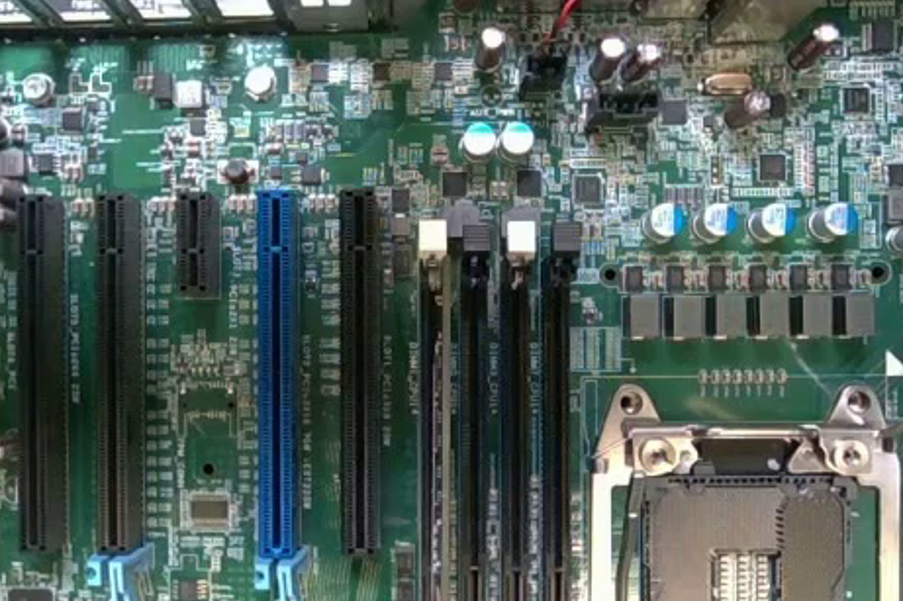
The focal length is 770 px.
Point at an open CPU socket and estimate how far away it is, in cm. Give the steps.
Pixel: (747, 590)
Endpoints: (592, 591), (900, 591)
Size in the image = 900 - 592 = 308 px
Real size ≈ 7.7 cm
Distance from the camera = focal length * real size / size in the image = 770 * 7.7 / 308 = 19.2 cm
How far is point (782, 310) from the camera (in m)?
0.188
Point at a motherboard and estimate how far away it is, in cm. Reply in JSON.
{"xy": [226, 169], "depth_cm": 19.8}
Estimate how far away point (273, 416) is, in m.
0.191
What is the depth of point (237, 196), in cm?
19.9
